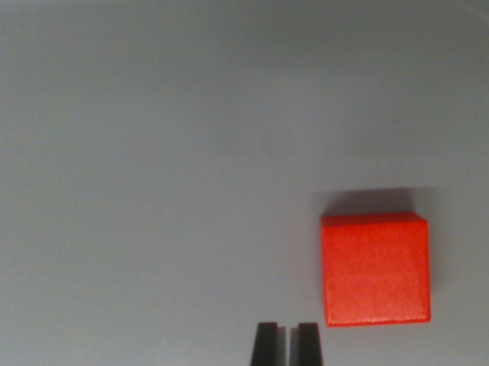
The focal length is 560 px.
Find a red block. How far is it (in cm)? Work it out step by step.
Pixel: (376, 278)
Opposite edges: (373, 215), (378, 323)
Apparent size = sqrt((378 - 373)^2 + (323 - 215)^2) = 108 px
Actual size ≈ 4.6 cm
Depth = focal length * actual size / apparent size = 560 * 4.6 / 108 = 23.9 cm
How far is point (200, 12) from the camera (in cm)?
25.1
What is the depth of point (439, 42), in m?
0.255
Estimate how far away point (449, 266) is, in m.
0.261
